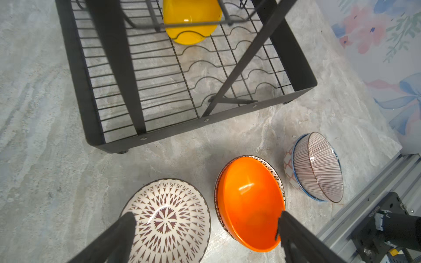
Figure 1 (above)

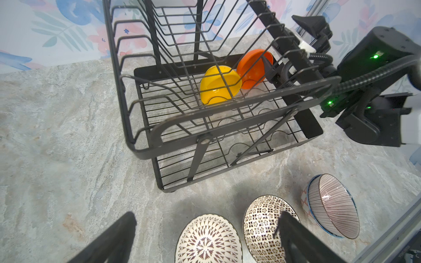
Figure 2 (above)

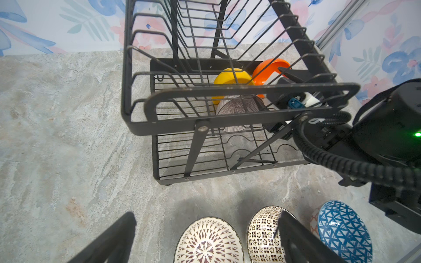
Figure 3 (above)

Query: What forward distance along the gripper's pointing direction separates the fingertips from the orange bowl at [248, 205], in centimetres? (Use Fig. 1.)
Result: 9.7 cm
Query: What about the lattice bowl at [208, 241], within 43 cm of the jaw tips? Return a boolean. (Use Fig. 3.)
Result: true
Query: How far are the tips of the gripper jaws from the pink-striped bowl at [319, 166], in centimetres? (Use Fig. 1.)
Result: 31.4 cm
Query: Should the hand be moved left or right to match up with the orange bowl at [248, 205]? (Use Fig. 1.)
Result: right
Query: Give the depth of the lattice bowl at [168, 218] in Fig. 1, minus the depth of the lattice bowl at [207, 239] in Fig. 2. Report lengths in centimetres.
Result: -6.5 cm
